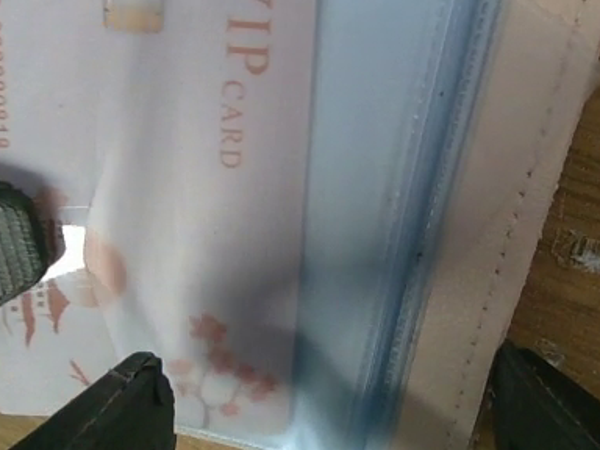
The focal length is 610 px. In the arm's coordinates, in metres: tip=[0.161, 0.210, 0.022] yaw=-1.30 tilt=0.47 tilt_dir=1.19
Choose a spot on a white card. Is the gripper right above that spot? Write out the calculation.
White card: pixel (155, 128)
Where the gripper would land: (338, 375)
Gap right in the picture ≈ -0.026 m
Gap up in the picture ≈ 0.040 m
Picture right, in the arm's axes = (cos(yaw), sin(yaw)) = (cos(-1.30), sin(-1.30)) = (0.267, -0.964)
Picture up, in the arm's axes = (-sin(yaw), cos(yaw)) = (0.964, 0.267)
Move = gap right × picture right + gap up × picture up = -0.026 × (0.267, -0.964) + 0.040 × (0.964, 0.267) = (0.032, 0.036) m
Goal = tip + move = (0.161, 0.210) + (0.032, 0.036) = (0.193, 0.246) m
Length of the move = √(0.032² + 0.036²) = 0.048 m
Lined up (within 0.02 m)? 0.048 ≥ 0.02, so no
